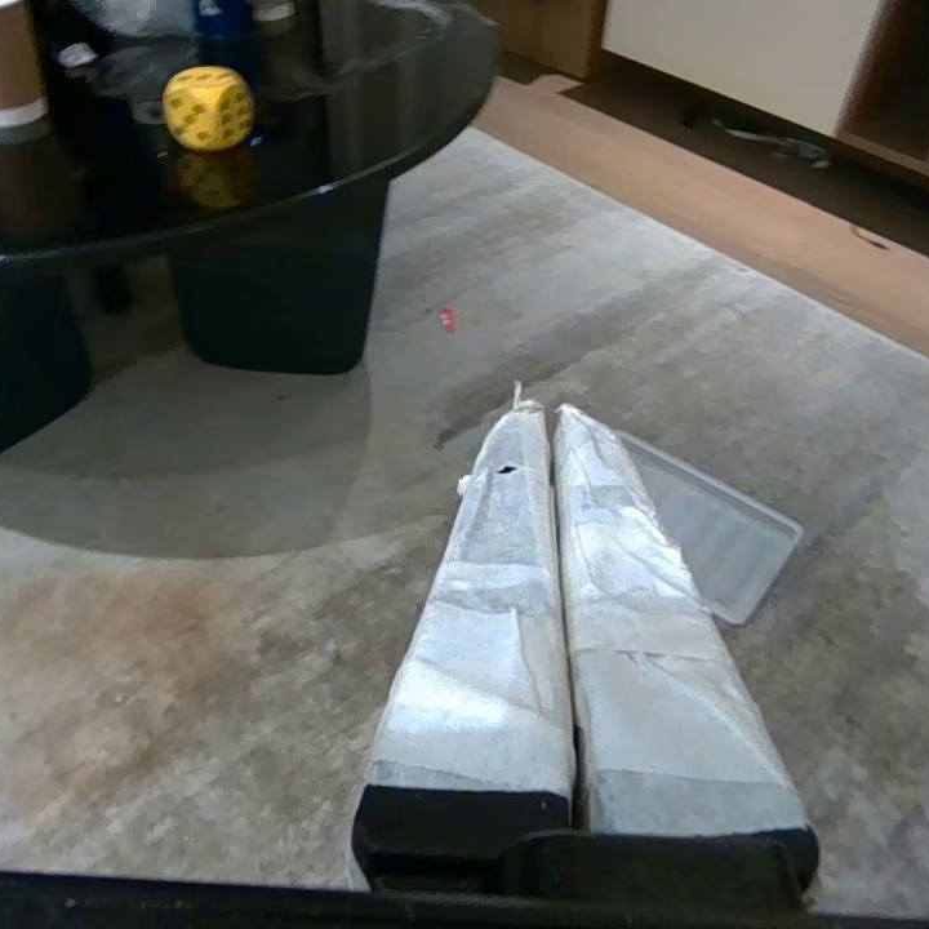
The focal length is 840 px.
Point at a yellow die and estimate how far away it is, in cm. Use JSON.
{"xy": [205, 94], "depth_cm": 65.2}
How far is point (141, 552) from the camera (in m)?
0.926
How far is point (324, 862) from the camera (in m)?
0.712
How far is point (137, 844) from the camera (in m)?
0.715
